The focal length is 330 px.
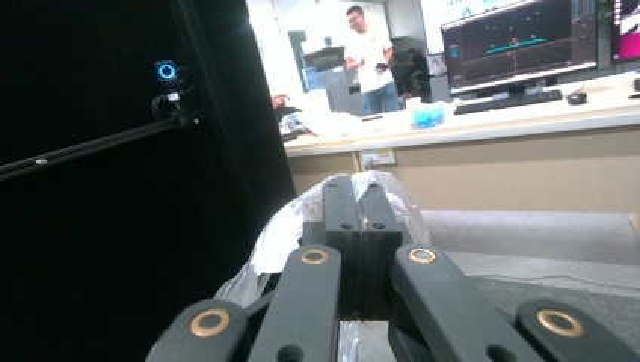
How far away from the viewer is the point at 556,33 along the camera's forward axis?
4.721ft

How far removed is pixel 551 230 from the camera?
69.85 inches

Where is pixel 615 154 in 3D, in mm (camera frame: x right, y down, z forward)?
(1070, -97, 1180)

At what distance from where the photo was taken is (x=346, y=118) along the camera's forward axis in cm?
205.6

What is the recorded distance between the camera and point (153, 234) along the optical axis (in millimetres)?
1291

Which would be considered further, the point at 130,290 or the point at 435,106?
the point at 435,106

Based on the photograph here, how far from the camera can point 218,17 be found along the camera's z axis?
1309 millimetres

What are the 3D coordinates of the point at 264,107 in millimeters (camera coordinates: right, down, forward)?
(-231, -311, 1389)

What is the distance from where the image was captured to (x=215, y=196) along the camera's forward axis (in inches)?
59.90

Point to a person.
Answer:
(370, 61)

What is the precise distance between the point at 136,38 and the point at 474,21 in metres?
1.470

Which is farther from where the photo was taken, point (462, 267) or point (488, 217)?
point (488, 217)

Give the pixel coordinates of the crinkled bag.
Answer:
(275, 230)

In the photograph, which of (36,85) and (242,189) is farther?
(242,189)

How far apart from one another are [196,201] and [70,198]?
47.2 cm

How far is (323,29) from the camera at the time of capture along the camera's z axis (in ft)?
15.774

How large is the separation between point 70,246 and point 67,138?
1.168 feet

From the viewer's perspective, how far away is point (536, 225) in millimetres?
1844

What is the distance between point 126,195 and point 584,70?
6.542 ft
